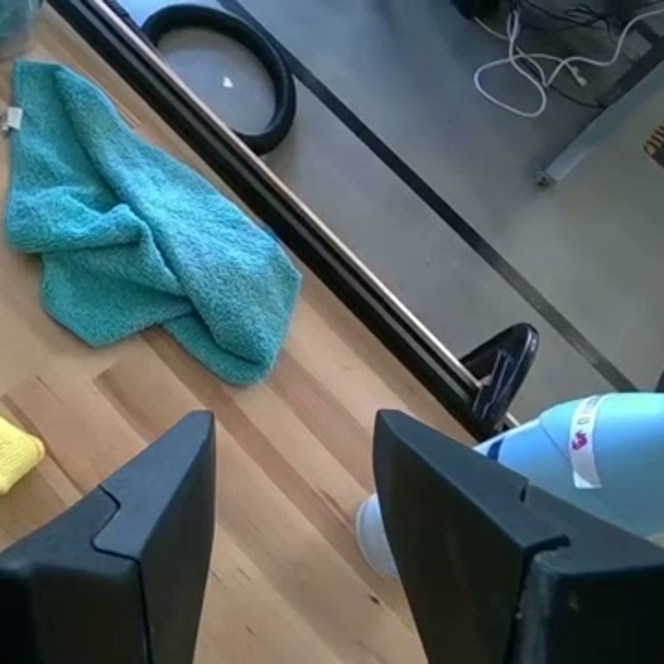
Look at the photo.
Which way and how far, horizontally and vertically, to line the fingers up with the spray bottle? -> 5.2 in to the right, 2.1 in down
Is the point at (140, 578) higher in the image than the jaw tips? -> no
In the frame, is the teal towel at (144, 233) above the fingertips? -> yes
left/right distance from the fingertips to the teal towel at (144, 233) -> 2.9 in to the left
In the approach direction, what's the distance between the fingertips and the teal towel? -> approximately 10.6 in
